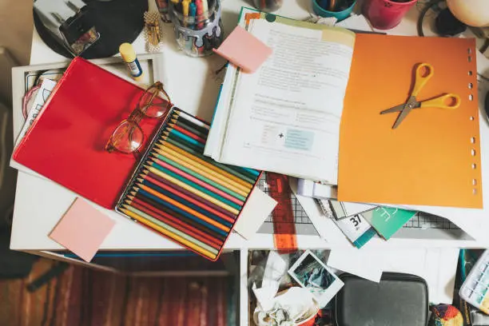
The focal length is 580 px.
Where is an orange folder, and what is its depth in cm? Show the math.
Position in the image: (423, 132)
Opposite edges: (408, 37), (411, 204)
Apparent size = sqrt((411 - 408)^2 + (204 - 37)^2) = 167 px
Real size: about 28.2 cm
Depth = focal length * real size / apparent size = 580 * 28.2 / 167 = 97.9 cm
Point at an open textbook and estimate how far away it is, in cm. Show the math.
Position in the image: (286, 101)
Opposite edges: (259, 168), (315, 24)
Apparent size = sqrt((315 - 259)^2 + (168 - 24)^2) = 155 px
Real size: about 25.7 cm
Depth = focal length * real size / apparent size = 580 * 25.7 / 155 = 96.2 cm
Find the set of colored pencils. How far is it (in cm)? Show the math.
Position in the image: (187, 188)
Opposite edges: (160, 130), (217, 256)
Apparent size = sqrt((217 - 160)^2 + (256 - 130)^2) = 138 px
Real size: about 23.1 cm
Depth = focal length * real size / apparent size = 580 * 23.1 / 138 = 97.1 cm
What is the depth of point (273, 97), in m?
0.966
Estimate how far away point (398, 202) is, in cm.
96.0
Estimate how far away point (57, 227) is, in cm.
97.2
